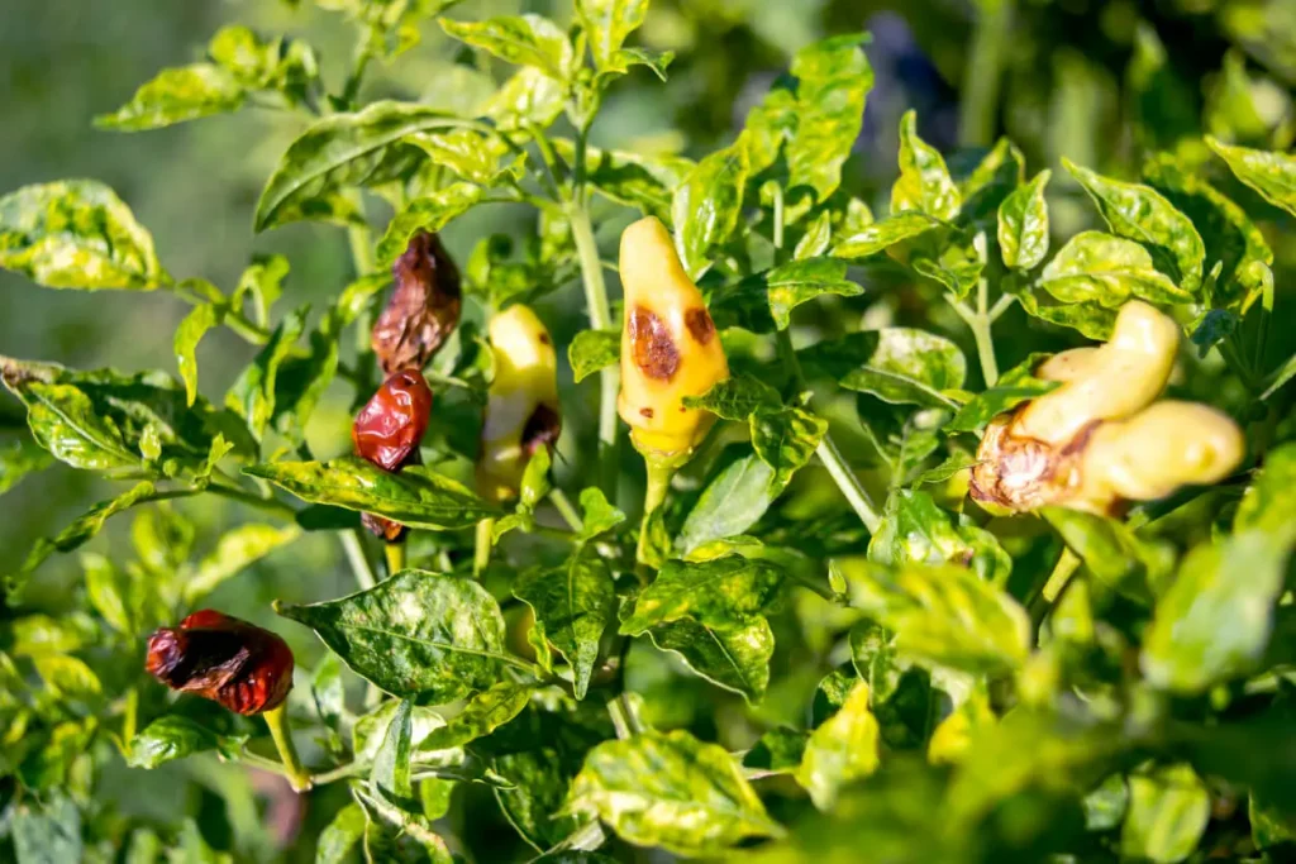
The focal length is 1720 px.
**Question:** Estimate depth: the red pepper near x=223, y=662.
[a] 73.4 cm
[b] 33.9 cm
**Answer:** b

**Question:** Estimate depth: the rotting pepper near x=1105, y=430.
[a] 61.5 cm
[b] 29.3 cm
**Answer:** b

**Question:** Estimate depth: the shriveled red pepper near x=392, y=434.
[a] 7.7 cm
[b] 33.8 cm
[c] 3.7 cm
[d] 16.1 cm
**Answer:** b

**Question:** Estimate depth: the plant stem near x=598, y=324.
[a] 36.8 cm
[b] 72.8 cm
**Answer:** a

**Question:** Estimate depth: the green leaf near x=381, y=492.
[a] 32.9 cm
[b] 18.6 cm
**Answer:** a

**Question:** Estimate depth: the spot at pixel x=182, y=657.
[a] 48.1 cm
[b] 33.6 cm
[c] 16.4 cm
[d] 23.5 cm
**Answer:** b

